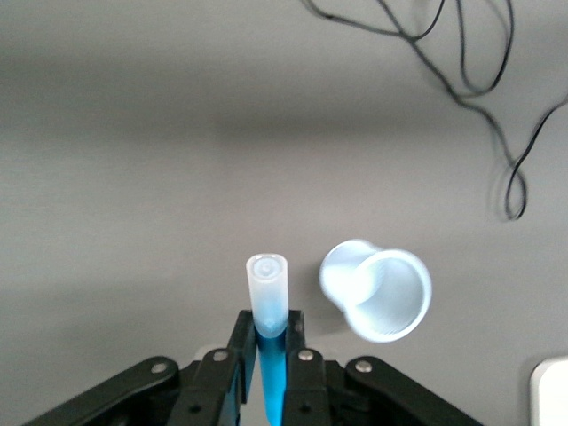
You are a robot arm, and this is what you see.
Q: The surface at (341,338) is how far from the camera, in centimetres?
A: I'd say 43.0cm.
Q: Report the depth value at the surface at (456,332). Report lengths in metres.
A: Somewhere near 0.467m.
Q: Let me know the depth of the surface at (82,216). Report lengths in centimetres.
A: 36.1cm, roughly.
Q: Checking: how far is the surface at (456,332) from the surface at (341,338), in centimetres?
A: I'd say 16.9cm.
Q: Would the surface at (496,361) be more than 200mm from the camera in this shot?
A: yes
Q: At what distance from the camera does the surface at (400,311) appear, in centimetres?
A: Roughly 37.0cm from the viewpoint.
